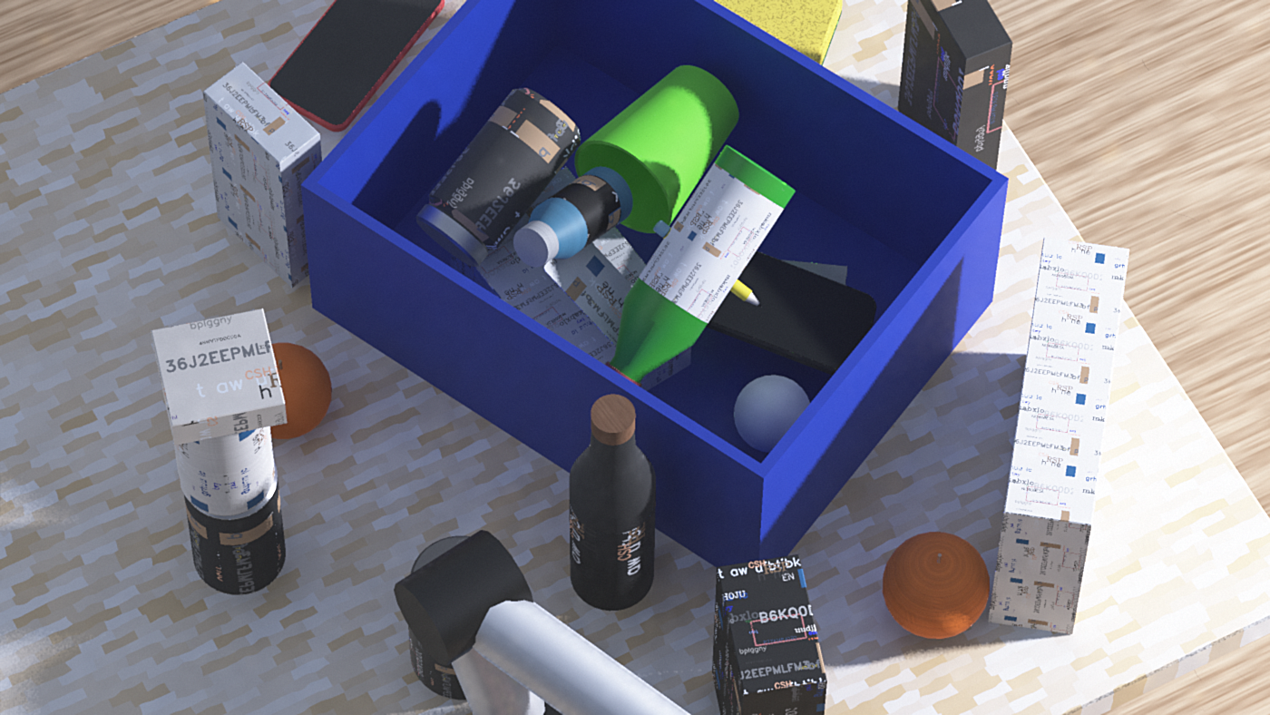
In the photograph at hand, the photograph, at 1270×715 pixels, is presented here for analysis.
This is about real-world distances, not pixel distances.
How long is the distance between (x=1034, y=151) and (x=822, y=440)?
3.475ft

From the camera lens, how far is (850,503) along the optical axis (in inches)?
144.99

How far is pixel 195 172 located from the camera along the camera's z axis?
3820 millimetres

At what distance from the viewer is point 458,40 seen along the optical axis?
145.66 inches

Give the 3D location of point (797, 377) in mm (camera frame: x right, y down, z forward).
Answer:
(119, 14, 3732)

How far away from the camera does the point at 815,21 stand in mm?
3861

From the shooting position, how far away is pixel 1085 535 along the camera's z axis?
137.92 inches

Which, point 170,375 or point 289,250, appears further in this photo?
point 289,250

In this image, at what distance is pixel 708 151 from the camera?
145.81 inches

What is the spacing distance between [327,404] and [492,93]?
0.956 ft

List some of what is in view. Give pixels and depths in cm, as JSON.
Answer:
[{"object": "card", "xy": [592, 288], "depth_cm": 365.5}, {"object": "ball", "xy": [768, 410], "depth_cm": 365.7}]

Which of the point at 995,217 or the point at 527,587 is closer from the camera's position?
the point at 527,587

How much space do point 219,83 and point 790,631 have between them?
58.9cm

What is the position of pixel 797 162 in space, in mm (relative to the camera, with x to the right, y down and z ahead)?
(120, -144, 3779)

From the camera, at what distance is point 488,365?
364.3 cm

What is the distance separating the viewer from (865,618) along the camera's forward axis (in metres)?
3.636

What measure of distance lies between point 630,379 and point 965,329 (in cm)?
27.7

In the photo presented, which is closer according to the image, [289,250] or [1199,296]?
[289,250]
